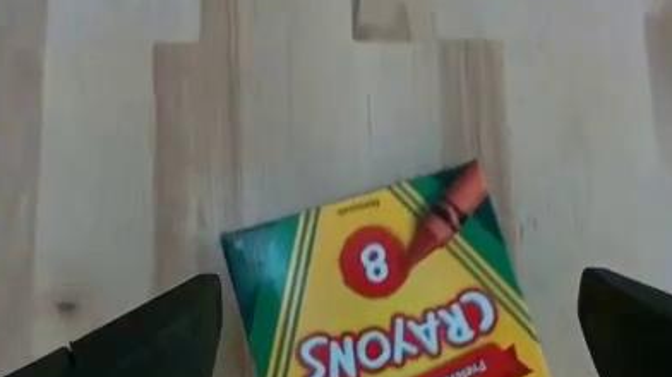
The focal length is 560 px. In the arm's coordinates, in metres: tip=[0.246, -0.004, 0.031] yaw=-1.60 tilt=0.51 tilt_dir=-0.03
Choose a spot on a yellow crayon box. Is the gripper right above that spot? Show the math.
Yellow crayon box: at (398, 357)
Going straight down, the gripper lands at: (402, 300)
Gap right in the picture ≈ -0.001 m
Gap up in the picture ≈ -0.014 m
Picture right, in the arm's axes = (cos(yaw), sin(yaw)) = (cos(-1.60), sin(-1.60)) = (-0.029, -1.000)
Picture up, in the arm's axes = (-sin(yaw), cos(yaw)) = (1.000, -0.029)
Move = gap right × picture right + gap up × picture up = -0.001 × (-0.029, -1.000) + (-0.014) × (1.000, -0.029) = (-0.014, 0.001) m
New position = tip + move = (0.246, -0.004) + (-0.014, 0.001) = (0.232, -0.003) m
Distance to move = √((-0.014)² + 0.001²) = 0.014 m
Lined up (within 0.02 m)? 0.014 < 0.02, so yes
